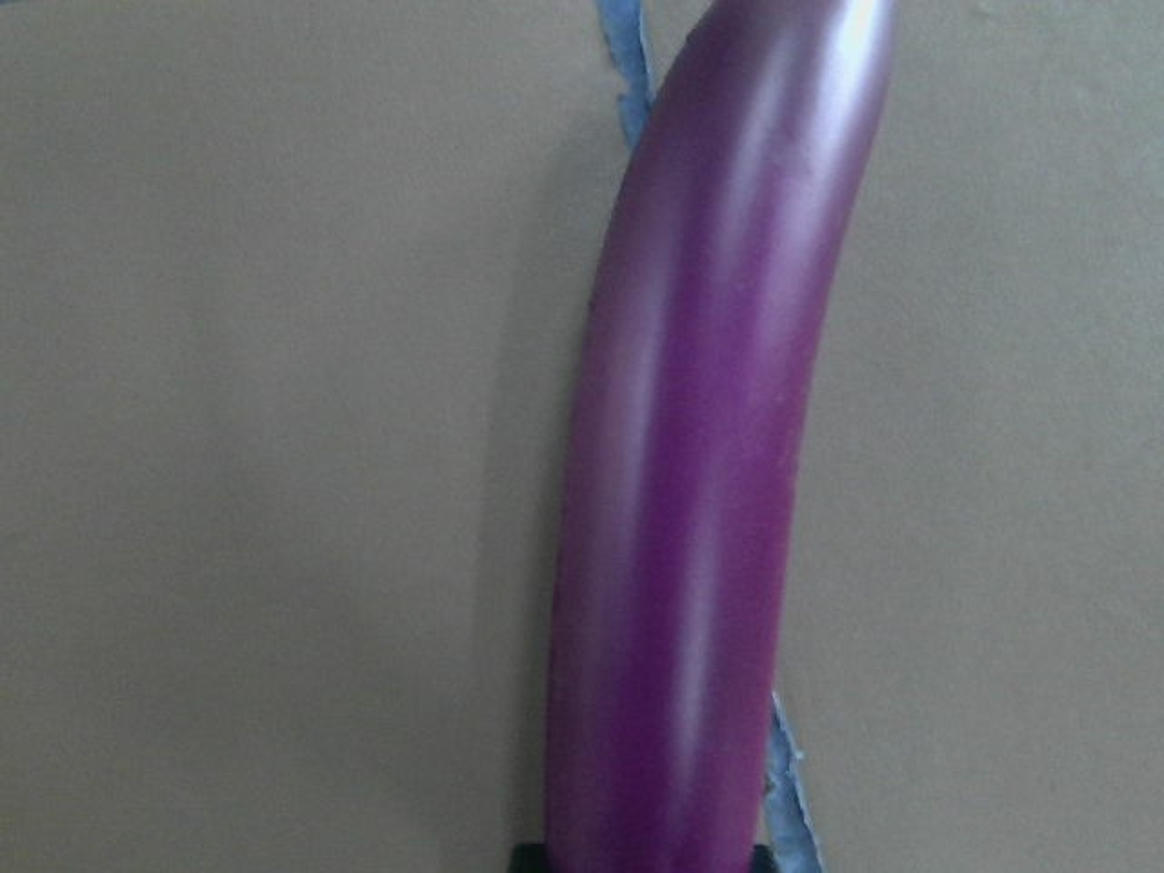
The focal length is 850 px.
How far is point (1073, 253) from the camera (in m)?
0.192
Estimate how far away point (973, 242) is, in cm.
19.2
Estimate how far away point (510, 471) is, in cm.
17.9
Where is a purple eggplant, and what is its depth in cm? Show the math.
Location: (746, 171)
Endpoints: (575, 410), (797, 449)
Span in the image = sqrt((797 - 575)^2 + (449 - 410)^2) = 225 px
Physical span: about 4.1 cm
Depth = focal length * physical span / span in the image = 850 * 4.1 / 225 = 15.5 cm
